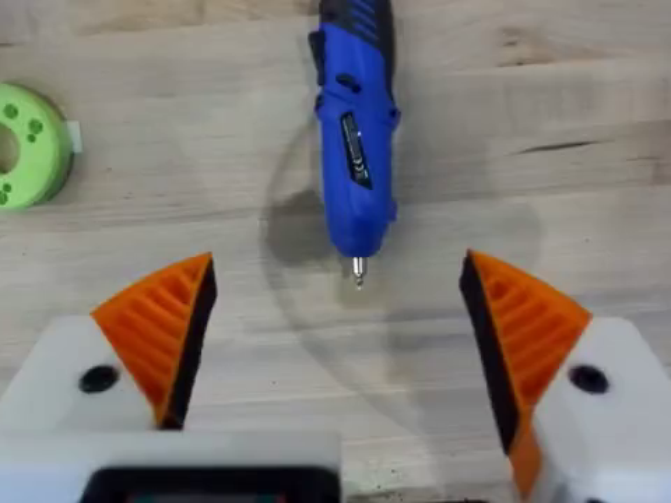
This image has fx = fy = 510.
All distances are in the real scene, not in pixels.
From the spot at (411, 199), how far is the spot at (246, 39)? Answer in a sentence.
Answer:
The spot at (411, 199) and the spot at (246, 39) sit about 16.3 cm from each other.
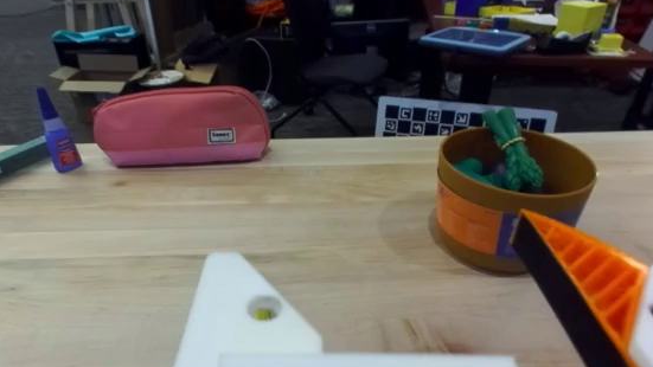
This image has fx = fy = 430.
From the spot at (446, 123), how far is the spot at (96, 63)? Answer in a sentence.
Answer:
The spot at (446, 123) and the spot at (96, 63) sit about 281.2 cm from each other.
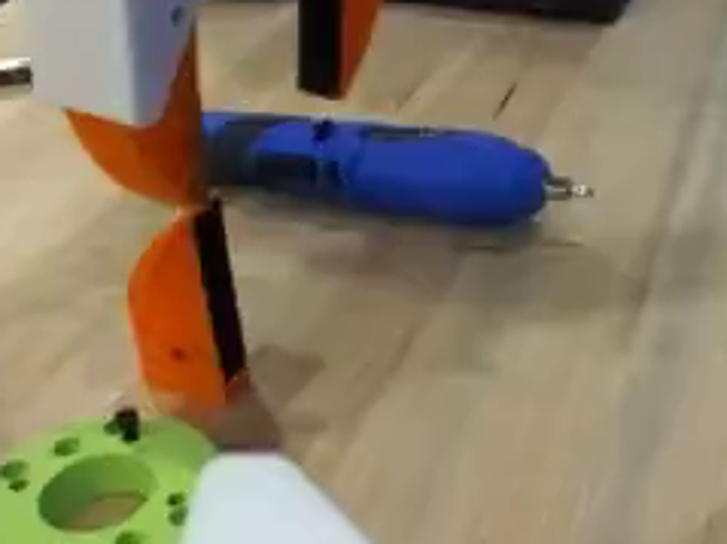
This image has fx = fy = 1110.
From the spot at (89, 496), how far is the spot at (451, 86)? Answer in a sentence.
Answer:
The spot at (89, 496) and the spot at (451, 86) sit about 39.6 cm from each other.
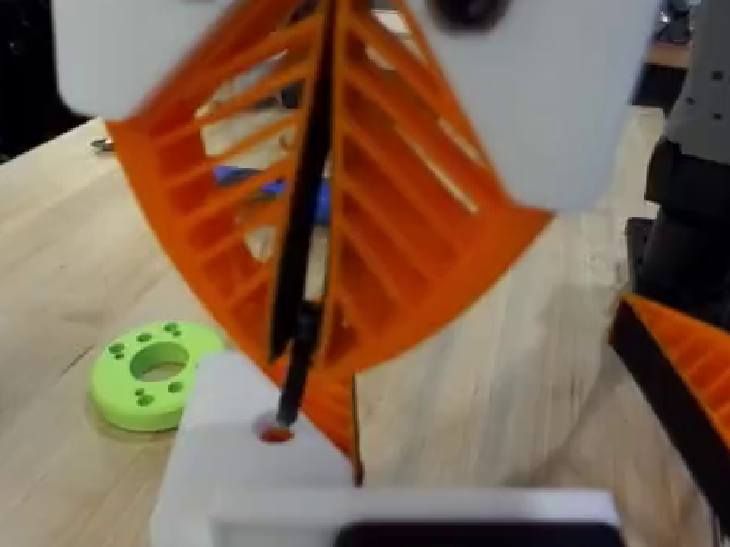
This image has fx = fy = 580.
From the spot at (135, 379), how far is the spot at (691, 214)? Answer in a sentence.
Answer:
The spot at (135, 379) and the spot at (691, 214) sit about 40.1 cm from each other.
